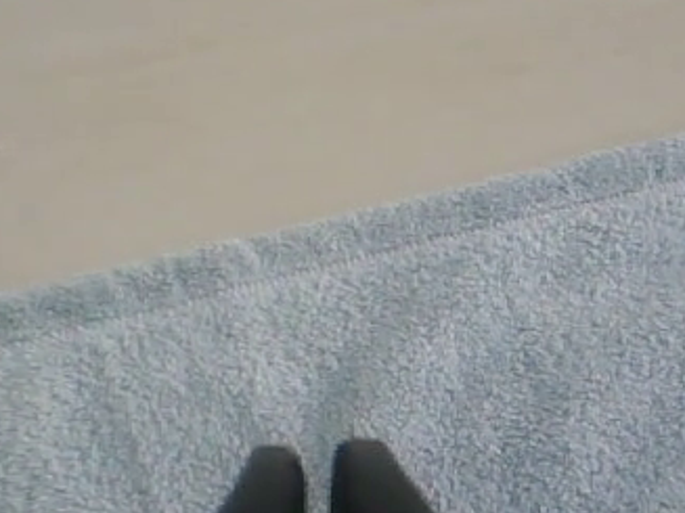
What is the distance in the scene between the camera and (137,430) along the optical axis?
27.6 cm

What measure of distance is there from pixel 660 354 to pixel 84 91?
210 mm

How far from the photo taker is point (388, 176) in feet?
1.118

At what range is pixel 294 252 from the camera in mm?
319

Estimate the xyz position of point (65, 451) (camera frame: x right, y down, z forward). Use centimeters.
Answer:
(-7.4, 5.2, 27.1)

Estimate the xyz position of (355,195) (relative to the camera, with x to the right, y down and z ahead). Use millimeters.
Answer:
(4, -20, 335)

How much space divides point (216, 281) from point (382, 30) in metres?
0.131

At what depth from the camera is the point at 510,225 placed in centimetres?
33.0

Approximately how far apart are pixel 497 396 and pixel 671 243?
8.3 cm

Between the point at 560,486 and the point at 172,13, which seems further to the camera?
the point at 172,13

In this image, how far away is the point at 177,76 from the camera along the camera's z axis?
1.205ft

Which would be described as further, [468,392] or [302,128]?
[302,128]

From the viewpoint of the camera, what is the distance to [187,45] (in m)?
0.378

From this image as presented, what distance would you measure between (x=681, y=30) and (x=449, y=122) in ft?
0.341

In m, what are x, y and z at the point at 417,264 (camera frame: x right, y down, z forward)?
(0.023, 0.003, 0.318)

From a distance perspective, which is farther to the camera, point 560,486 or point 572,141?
point 572,141

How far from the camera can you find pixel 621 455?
0.279 meters

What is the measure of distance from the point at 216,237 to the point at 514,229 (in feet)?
0.309

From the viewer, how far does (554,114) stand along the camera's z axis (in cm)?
36.2

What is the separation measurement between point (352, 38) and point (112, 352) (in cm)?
15.8

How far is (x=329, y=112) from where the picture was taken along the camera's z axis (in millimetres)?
359
